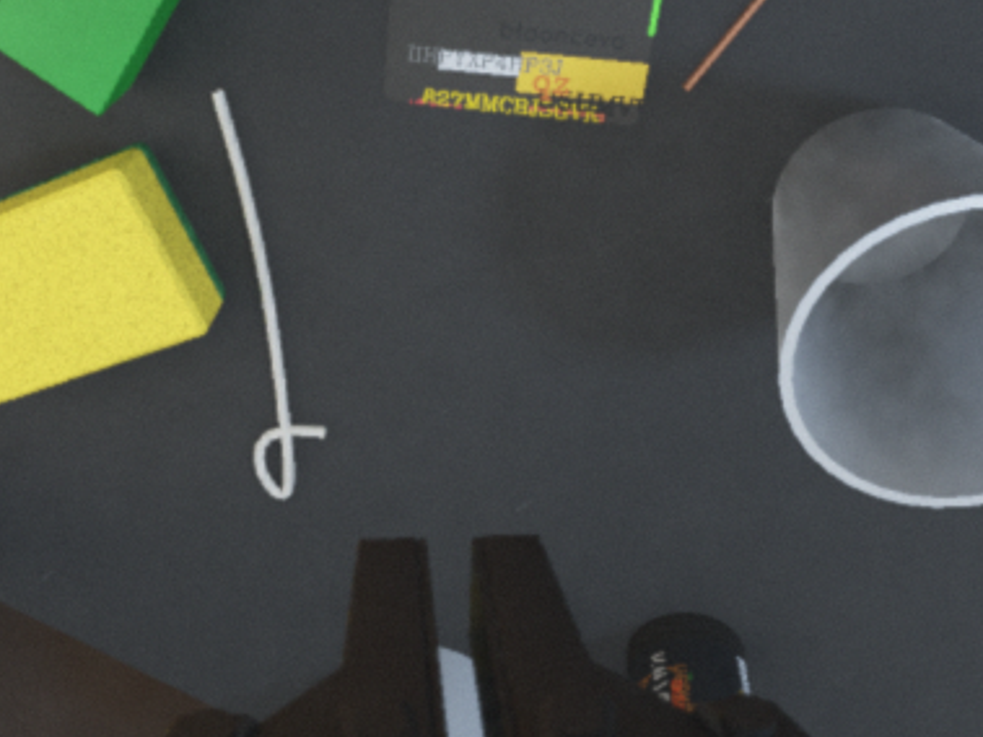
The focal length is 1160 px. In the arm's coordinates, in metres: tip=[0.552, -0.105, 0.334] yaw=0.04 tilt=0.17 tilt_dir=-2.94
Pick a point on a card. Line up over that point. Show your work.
Card: pixel (525, 29)
Where the gripper would land: (526, 6)
Error right in the image ≈ 0.000 m
Error up in the image ≈ -0.008 m
Image right, in the arm's axes = (cos(yaw), sin(yaw)) = (cos(0.04), sin(0.04)) = (0.999, 0.040)
Image up, in the arm's axes = (-sin(yaw), cos(yaw)) = (-0.040, 0.999)
Move = error right × image right + error up × image up = 0.000 × (0.999, 0.040) + (-0.008) × (-0.040, 0.999) = (0.000, -0.008) m
Goal = tip + move = (0.552, -0.105) + (0.000, -0.008) = (0.552, -0.113) m
Distance to move = √(0.000² + (-0.008)²) = 0.008 m
Lined up before the move (within 0.02 m)? 0.008 < 0.02, so yes
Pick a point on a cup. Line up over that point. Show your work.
Cup: pixel (953, 315)
Where the gripper would land: (526, 6)
Error right in the image ≈ 0.141 m
Error up in the image ≈ -0.089 m
Image right, in the arm's axes = (cos(yaw), sin(yaw)) = (cos(0.04), sin(0.04)) = (0.999, 0.040)
Image up, in the arm's axes = (-sin(yaw), cos(yaw)) = (-0.040, 0.999)
Move = error right × image right + error up × image up = 0.141 × (0.999, 0.040) + (-0.089) × (-0.040, 0.999) = (0.144, -0.083) m
Goal = tip + move = (0.552, -0.105) + (0.144, -0.083) = (0.696, -0.188) m
Distance to move = √(0.144² + (-0.083)²) = 0.166 m
Lined up before the move (within 0.02 m)? 0.166 ≥ 0.02, so no
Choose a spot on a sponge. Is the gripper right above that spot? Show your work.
Sponge: pixel (63, 278)
Where the gripper would land: (526, 6)
Error right in the image ≈ -0.161 m
Error up in the image ≈ -0.092 m
Image right, in the arm's axes = (cos(yaw), sin(yaw)) = (cos(0.04), sin(0.04)) = (0.999, 0.040)
Image up, in the arm's axes = (-sin(yaw), cos(yaw)) = (-0.040, 0.999)
Move = error right × image right + error up × image up = -0.161 × (0.999, 0.040) + (-0.092) × (-0.040, 0.999) = (-0.157, -0.098) m
Goal = tip + move = (0.552, -0.105) + (-0.157, -0.098) = (0.395, -0.203) m
Distance to move = √((-0.157)² + (-0.098)²) = 0.185 m
Lined up (within 0.02 m)? 0.185 ≥ 0.02, so no
